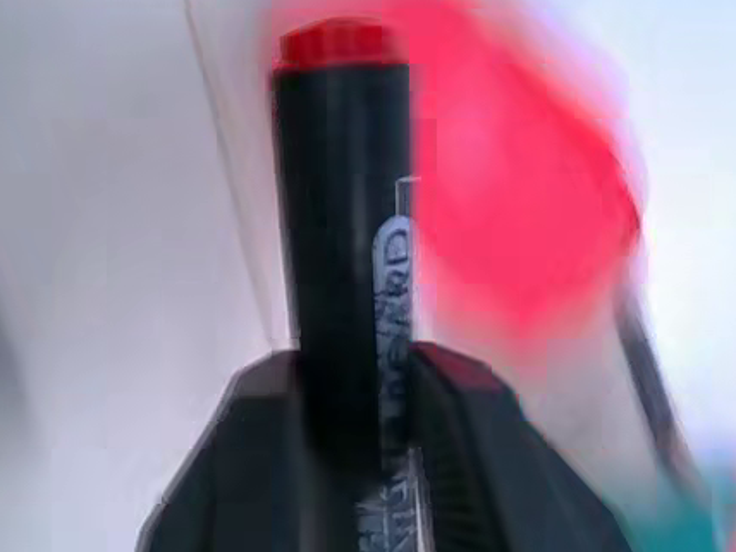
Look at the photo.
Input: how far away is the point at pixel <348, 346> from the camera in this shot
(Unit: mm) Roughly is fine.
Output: About 92 mm.
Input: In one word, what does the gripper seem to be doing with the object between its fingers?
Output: Grasping
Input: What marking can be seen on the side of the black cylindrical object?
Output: It has pale lettering running lengthwise along its side.
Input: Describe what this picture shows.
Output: Dark gripper fingers are around a black marker-like object with a red end, in front of a blurry pinkish-red shape and a pale background.
